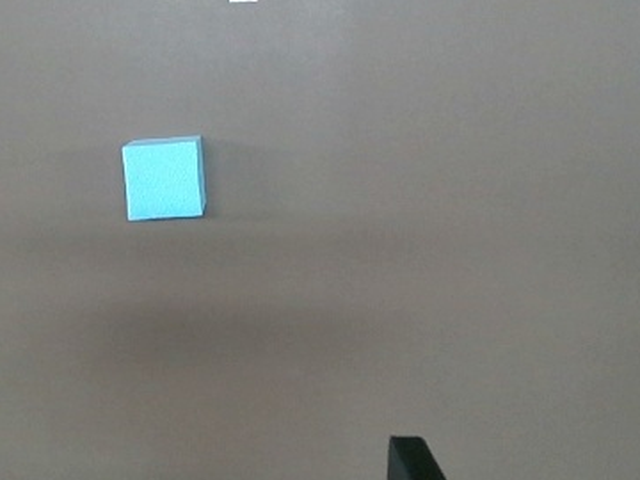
To have my jaws aim straight at the blue block, which way in my camera view: up or down?
Answer:
up
For alignment with the blue block, what lateral step should the arm take? Write numbers in words.
Answer:
left by four centimetres
How far in front of the end effector tip, along its axis, is the blue block? Write numbers in words.
Answer:
thirty-nine centimetres
